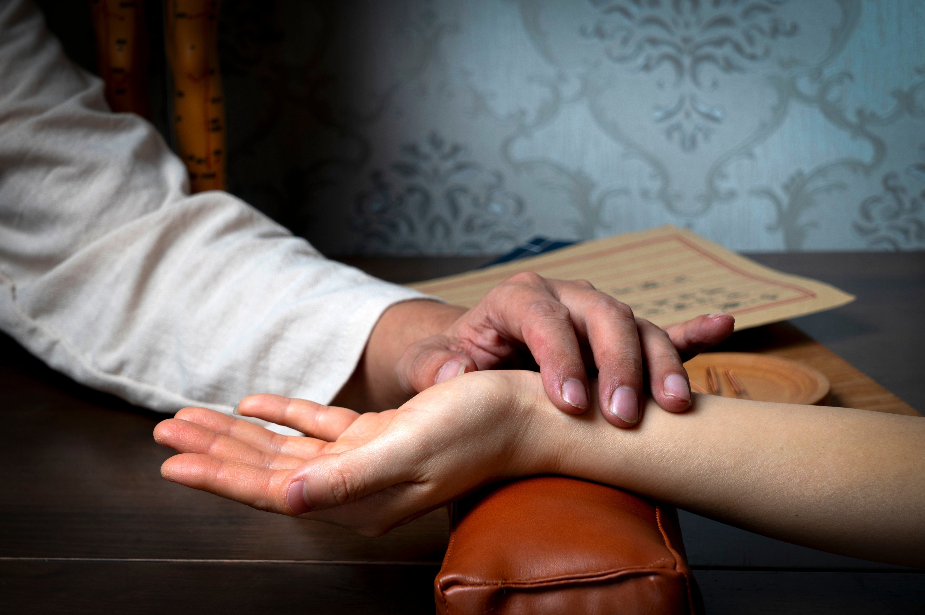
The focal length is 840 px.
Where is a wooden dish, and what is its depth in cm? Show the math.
Location: (758, 378)
Opposite edges: (684, 365), (829, 387)
Apparent span = √((829 − 684)² + (387 − 365)²) = 147 px
Real span ≈ 8.1 cm
Depth = focal length × real span ÷ apparent span = 840 × 8.1 ÷ 147 = 46.3 cm
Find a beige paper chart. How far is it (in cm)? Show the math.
Location: (662, 278)
Opposite edges: (411, 285), (851, 296)
Apparent span = √((851 − 411)² + (296 − 285)²) = 440 px
Real span ≈ 32.6 cm
Depth = focal length × real span ÷ apparent span = 840 × 32.6 ÷ 440 = 62.2 cm
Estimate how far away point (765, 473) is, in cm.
32.2
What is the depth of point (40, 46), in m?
0.538
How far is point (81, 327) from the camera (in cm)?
48.4
